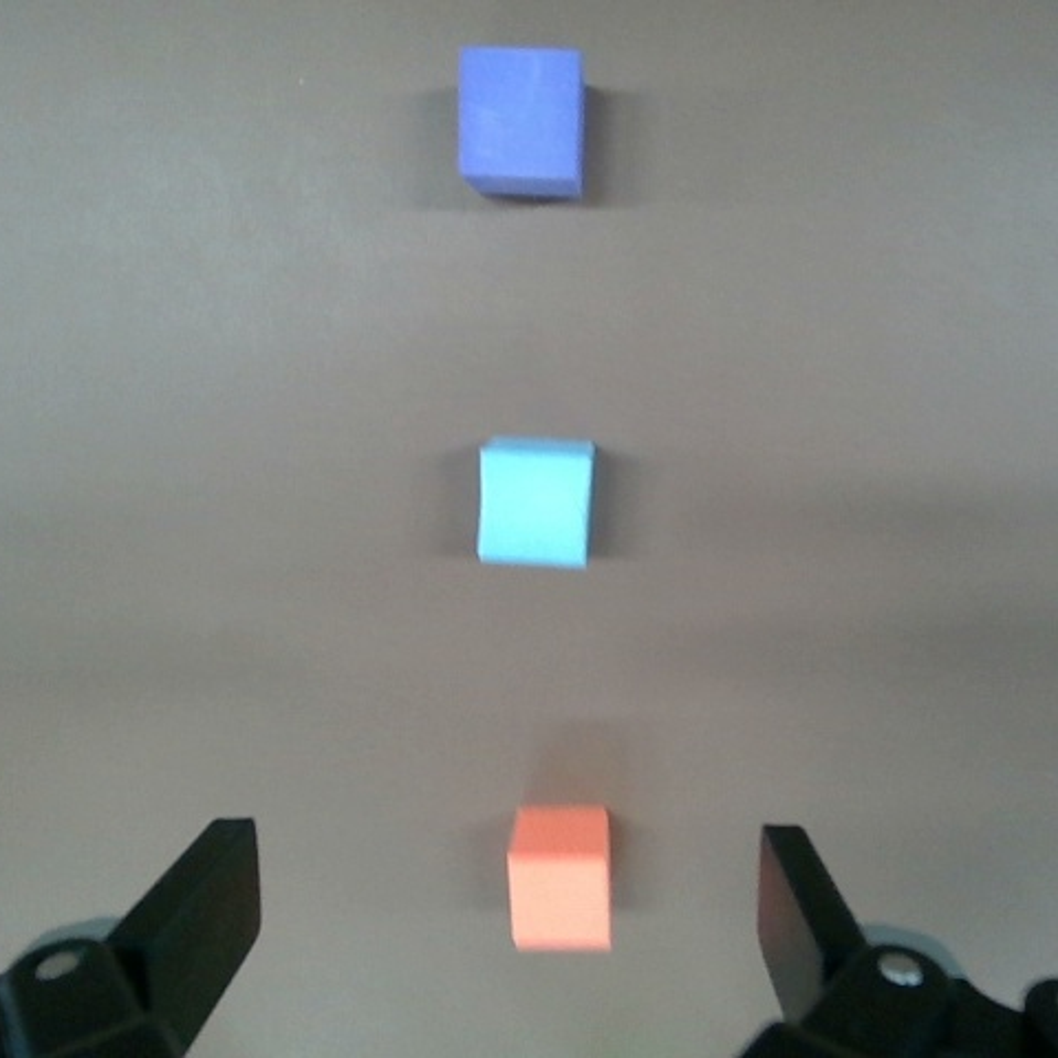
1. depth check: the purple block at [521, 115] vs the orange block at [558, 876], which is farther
The orange block
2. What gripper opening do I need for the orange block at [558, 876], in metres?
0.06 metres
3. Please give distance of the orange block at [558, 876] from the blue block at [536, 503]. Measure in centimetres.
23 centimetres
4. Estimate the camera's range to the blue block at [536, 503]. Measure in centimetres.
47 centimetres
